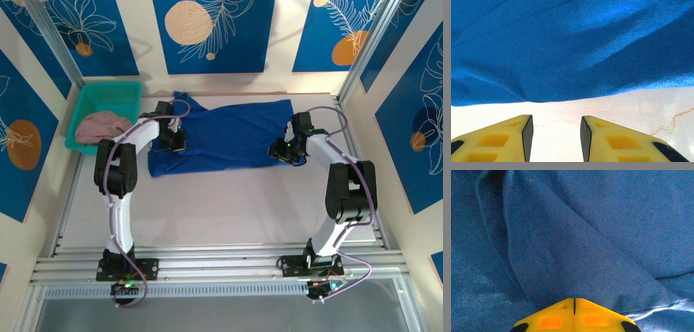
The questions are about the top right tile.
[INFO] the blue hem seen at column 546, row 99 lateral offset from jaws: Left by 1 cm.
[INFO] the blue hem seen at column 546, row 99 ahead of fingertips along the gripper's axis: 6 cm.
